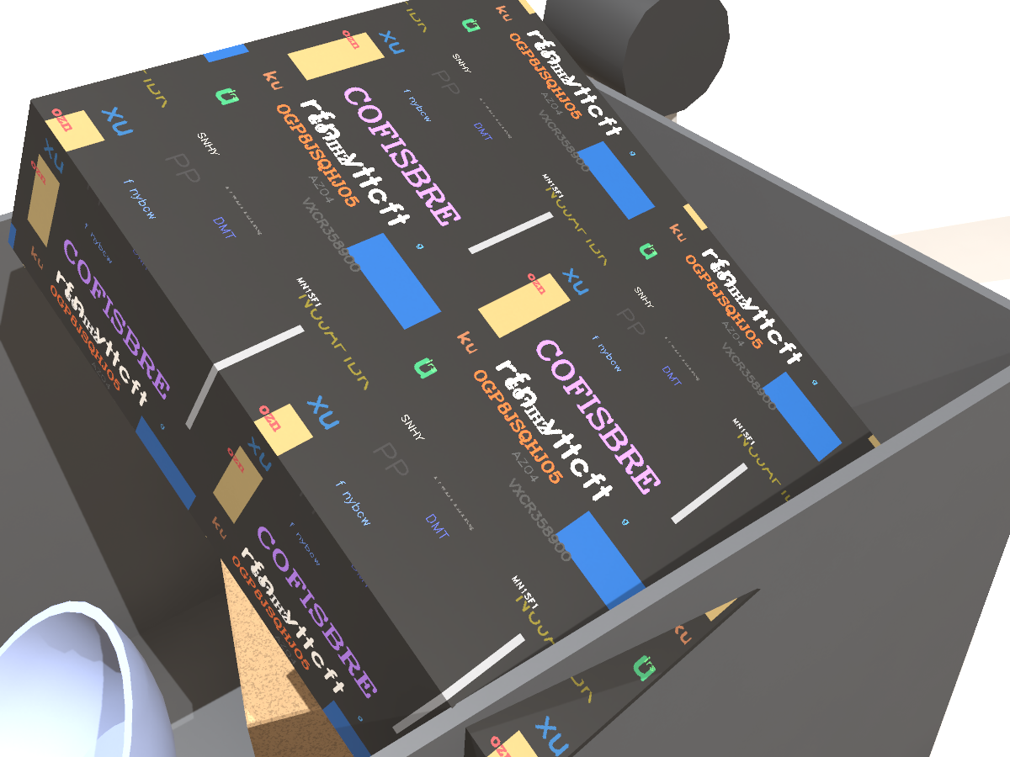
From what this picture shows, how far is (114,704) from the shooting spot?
334mm

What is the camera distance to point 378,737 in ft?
0.891

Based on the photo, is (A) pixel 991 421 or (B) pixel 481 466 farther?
(A) pixel 991 421

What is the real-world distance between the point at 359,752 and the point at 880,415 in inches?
8.65

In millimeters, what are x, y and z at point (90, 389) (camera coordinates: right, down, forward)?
(-159, 4, 449)

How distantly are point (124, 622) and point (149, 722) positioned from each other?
253 mm

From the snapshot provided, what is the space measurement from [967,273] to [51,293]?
23.88 inches

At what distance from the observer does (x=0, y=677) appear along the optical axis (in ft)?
1.115

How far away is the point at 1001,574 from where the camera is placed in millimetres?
552

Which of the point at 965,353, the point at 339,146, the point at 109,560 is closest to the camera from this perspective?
the point at 339,146

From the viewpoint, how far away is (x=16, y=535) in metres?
0.463

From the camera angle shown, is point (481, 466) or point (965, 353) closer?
point (481, 466)

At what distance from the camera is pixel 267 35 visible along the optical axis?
3.500 ft

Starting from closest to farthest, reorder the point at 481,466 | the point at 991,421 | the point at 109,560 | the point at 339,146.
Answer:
the point at 481,466, the point at 339,146, the point at 991,421, the point at 109,560

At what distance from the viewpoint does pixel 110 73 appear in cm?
101.0

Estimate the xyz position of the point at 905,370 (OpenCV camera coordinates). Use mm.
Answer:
(132, -3, 388)

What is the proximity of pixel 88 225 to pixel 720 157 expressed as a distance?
0.234 metres

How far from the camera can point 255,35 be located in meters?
1.067

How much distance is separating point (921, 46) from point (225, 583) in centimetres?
83.5

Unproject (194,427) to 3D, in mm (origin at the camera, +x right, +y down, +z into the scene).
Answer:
(-73, 12, 275)

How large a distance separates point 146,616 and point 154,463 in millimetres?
85

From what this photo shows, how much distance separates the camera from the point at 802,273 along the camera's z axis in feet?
1.345

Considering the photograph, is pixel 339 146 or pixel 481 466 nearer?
pixel 481 466
